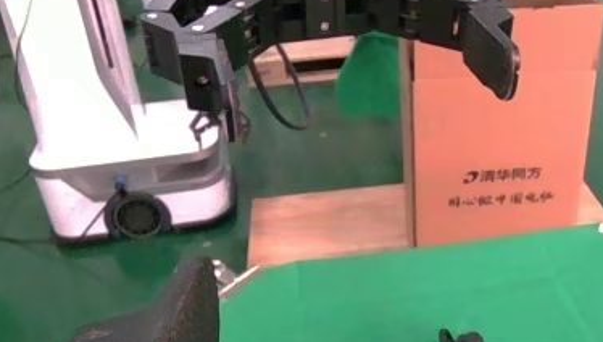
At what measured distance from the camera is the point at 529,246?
3.035ft

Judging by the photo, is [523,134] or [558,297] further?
[523,134]

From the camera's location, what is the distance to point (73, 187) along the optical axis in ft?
7.662

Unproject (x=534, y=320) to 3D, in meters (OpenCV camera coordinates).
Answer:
(0.276, 0.176, 0.796)

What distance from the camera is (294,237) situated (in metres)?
2.202

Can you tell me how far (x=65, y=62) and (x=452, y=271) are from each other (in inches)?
63.93

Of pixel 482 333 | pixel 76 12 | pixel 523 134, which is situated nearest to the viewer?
pixel 482 333

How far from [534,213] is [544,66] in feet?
1.218

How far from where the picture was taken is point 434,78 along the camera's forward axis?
1.443m

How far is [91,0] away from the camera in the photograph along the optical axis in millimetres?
2143

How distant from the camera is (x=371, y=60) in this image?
83.84 inches

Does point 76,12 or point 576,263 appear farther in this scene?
point 76,12

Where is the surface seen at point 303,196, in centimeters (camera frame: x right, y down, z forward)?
(1.5, 8.7, 241.5)

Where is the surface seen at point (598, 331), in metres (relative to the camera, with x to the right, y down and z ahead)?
(0.343, 0.184, 0.762)

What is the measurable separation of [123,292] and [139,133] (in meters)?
0.512

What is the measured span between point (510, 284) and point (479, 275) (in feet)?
0.143

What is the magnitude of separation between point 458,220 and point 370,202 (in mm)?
691

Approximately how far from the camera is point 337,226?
2221 mm

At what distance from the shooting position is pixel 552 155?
151.8 cm

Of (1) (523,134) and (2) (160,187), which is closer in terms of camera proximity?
(1) (523,134)

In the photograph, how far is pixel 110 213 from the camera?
2339mm

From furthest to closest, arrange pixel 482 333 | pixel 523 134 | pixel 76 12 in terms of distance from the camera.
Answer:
pixel 76 12 → pixel 523 134 → pixel 482 333

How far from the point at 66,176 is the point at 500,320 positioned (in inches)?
70.44
